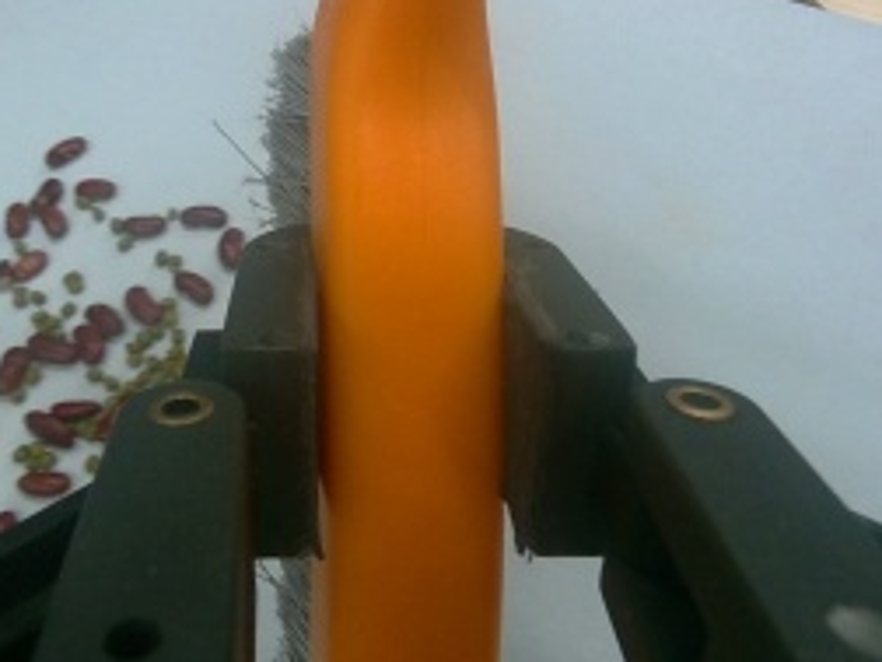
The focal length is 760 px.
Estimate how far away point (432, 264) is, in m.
0.075
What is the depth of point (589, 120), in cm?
28.0
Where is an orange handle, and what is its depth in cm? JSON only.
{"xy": [407, 239], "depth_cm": 7.5}
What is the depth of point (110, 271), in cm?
25.3
